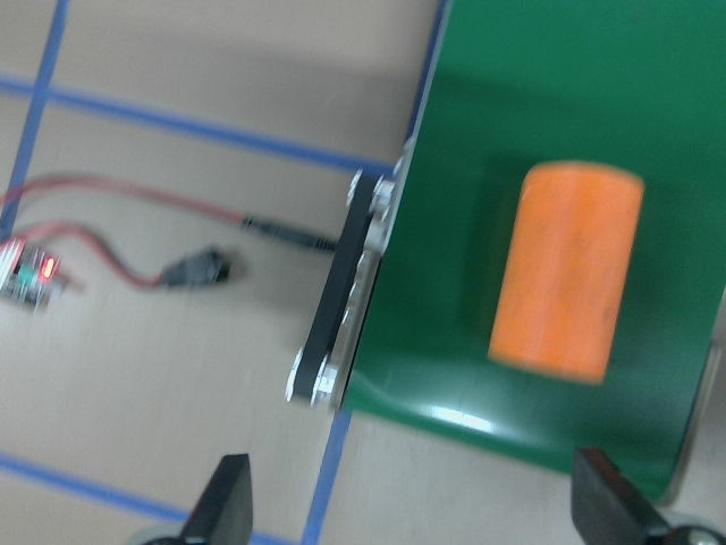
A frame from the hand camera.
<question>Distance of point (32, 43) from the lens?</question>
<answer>0.337 m</answer>
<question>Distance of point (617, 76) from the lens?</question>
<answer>0.234 m</answer>
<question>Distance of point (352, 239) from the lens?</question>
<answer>0.266 m</answer>
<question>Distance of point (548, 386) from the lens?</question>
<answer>0.233 m</answer>
